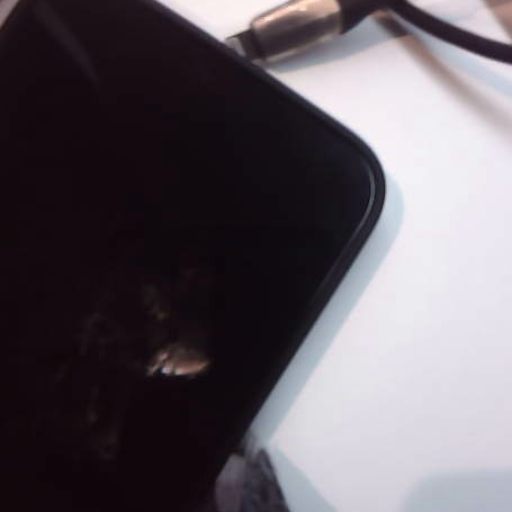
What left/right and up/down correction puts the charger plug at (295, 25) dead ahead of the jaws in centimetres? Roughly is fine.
Right: 1 cm, then up: 7 cm.
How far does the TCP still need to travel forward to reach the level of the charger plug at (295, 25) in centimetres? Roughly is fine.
6 cm.
